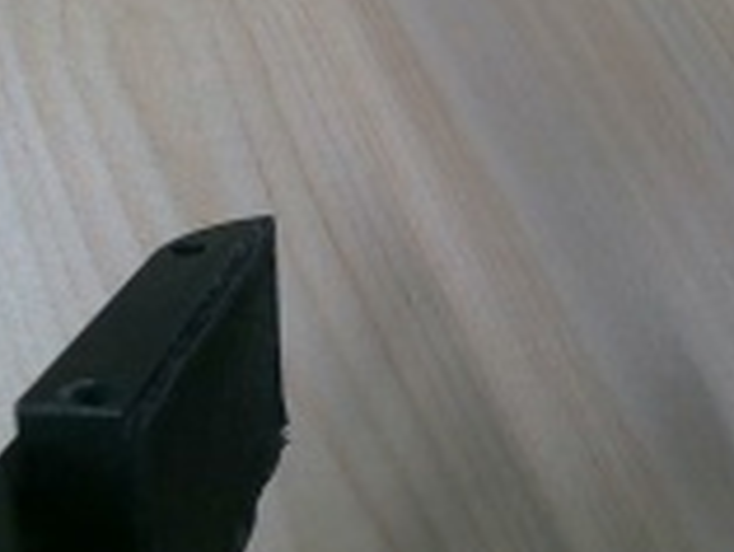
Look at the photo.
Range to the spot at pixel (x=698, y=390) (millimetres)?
Approximately 130 millimetres
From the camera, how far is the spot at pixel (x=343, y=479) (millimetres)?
Approximately 132 millimetres
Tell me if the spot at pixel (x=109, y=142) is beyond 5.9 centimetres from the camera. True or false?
True
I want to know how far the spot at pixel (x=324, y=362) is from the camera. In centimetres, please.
Approximately 13.5 centimetres
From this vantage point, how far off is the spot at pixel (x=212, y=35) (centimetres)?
Approximately 14.7 centimetres
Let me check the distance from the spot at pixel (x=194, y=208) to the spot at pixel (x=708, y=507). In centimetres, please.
Approximately 7.8 centimetres
